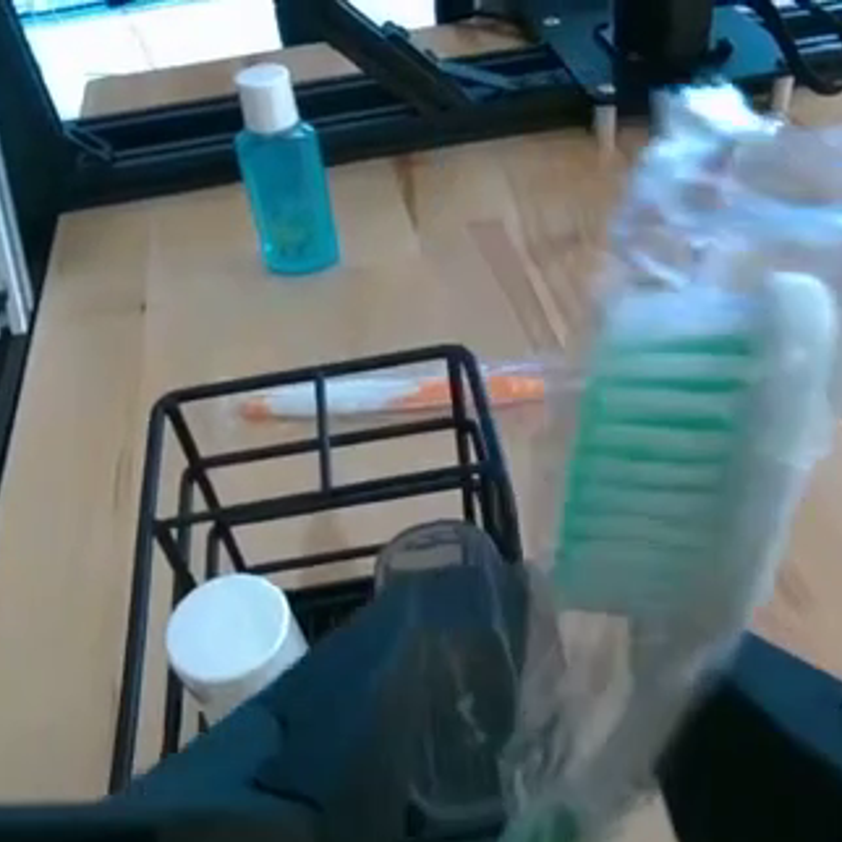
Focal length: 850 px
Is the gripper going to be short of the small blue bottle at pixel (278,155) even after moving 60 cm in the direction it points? No
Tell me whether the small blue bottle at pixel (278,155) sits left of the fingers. Yes
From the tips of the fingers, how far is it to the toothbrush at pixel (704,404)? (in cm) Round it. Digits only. 4
